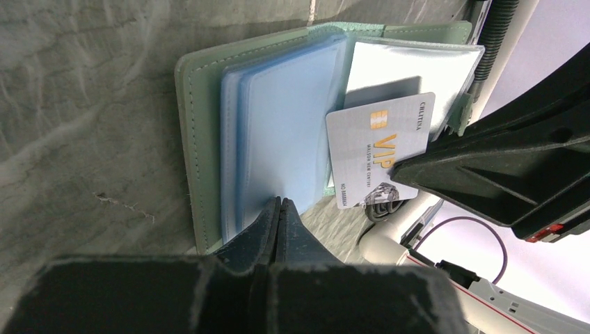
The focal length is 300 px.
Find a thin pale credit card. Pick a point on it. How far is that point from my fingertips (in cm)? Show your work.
Where the fingertips would meet: pixel (281, 204), depth ≈ 14.9 cm
Thin pale credit card: pixel (378, 131), depth ≈ 15.7 cm
Forward = object depth - fingertip depth = 15.7 - 14.9 = 0.8 cm
Right of the fingertips ≈ 5.0 cm
Down from the fingertips ≈ -3.7 cm
Total distance = √(forward² + right² + down²) = √(0.8² + 5.0² + (-3.7)²) = 6.3 cm
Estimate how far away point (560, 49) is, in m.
0.541
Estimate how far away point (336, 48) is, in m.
0.123
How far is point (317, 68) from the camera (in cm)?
12.0
